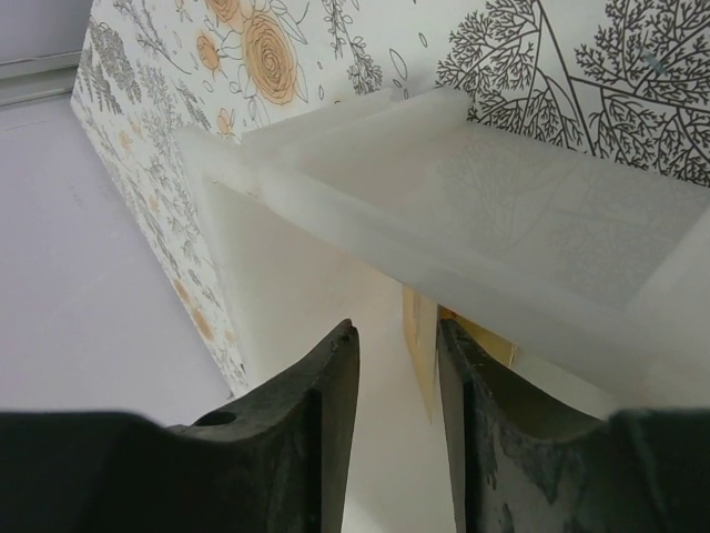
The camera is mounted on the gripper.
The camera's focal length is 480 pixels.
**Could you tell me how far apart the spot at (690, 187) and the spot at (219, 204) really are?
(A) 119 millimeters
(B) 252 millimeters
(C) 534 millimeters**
(A)

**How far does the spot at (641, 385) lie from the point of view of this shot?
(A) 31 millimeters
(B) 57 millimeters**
(B)

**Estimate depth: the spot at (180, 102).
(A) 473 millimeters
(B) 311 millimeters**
(B)

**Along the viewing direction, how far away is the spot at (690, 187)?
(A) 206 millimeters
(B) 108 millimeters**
(B)

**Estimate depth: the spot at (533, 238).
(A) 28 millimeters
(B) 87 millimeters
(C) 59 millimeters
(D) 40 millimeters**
(B)

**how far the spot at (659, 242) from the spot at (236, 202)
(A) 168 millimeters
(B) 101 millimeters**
(B)

